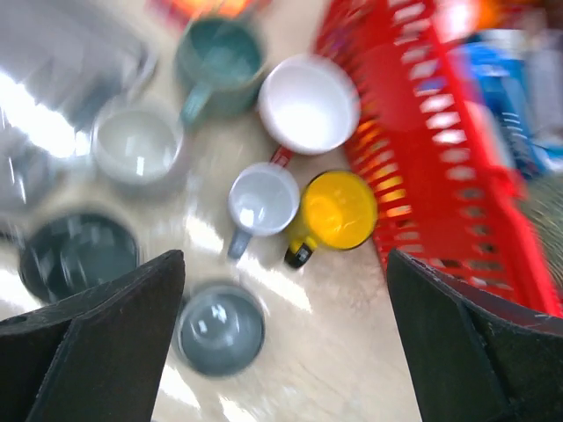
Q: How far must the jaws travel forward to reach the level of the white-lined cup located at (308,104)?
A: Around 29.7 centimetres.
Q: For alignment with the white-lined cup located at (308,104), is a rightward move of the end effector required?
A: Yes.
